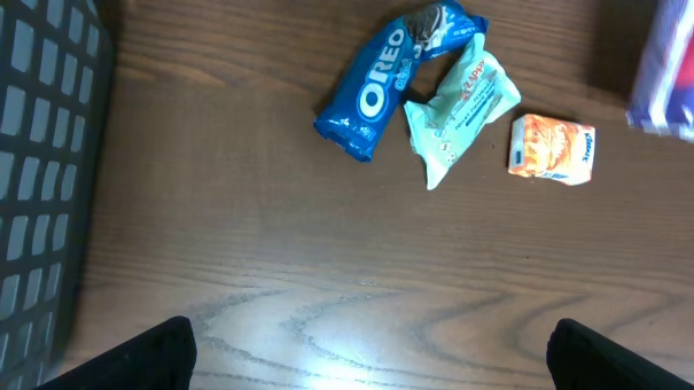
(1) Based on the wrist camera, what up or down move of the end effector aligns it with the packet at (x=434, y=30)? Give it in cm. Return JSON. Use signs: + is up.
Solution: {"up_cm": 6.8}
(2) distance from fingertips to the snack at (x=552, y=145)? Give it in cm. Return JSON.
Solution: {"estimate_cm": 31.6}
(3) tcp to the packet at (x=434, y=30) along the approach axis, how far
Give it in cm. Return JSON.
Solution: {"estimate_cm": 28.1}
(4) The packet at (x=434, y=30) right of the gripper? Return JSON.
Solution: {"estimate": true}
